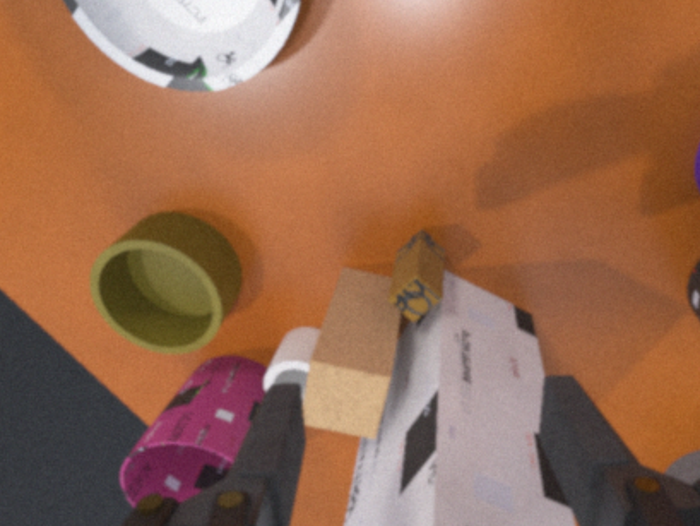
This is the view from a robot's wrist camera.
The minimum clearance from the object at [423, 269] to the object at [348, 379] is 1 cm.
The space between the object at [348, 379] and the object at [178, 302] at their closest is 5 cm.
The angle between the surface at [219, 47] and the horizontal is 41 degrees.
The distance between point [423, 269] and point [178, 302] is 15 cm.
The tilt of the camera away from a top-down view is 29 degrees.
